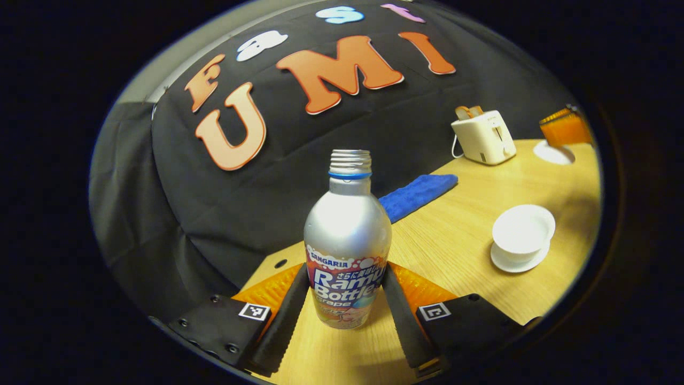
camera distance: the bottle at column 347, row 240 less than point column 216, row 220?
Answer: yes
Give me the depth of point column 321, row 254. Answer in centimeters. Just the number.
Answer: 9.8
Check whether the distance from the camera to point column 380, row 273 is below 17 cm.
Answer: yes
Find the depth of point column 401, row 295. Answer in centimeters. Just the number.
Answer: 8.6
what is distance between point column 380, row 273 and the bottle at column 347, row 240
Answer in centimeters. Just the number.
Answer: 4.6
